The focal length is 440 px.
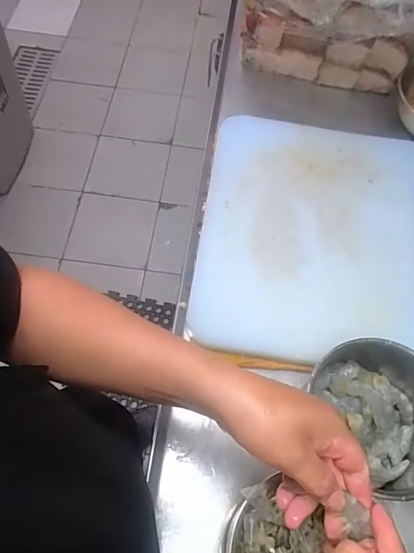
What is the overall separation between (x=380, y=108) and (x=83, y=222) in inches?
48.24

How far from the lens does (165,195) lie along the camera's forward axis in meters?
1.730

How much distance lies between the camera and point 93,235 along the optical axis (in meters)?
1.746

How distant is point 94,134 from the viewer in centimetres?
183.6

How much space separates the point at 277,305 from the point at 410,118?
1.297 ft

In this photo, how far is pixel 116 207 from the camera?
169.5 centimetres

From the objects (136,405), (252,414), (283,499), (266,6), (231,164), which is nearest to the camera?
(252,414)

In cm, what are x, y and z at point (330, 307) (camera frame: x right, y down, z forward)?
(15.9, 4.1, 56.4)

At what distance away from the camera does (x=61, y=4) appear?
94.50 inches

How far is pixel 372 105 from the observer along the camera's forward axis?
815 millimetres

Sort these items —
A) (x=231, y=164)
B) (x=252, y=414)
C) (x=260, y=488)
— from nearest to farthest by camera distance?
(x=252, y=414), (x=260, y=488), (x=231, y=164)

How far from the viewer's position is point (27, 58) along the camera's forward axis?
81.18 inches

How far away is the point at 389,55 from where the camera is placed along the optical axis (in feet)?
2.428

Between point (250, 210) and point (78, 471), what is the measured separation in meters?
0.429

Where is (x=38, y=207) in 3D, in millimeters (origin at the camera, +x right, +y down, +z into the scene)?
(-655, -265, 1703)

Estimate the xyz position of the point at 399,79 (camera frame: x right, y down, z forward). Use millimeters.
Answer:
(320, -326, 741)

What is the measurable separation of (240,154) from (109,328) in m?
0.407

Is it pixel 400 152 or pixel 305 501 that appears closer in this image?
pixel 305 501

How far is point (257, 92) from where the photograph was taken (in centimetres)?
82.7

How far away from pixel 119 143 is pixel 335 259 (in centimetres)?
146.2

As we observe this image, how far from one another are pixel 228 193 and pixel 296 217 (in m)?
0.103

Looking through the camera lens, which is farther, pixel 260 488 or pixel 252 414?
pixel 260 488
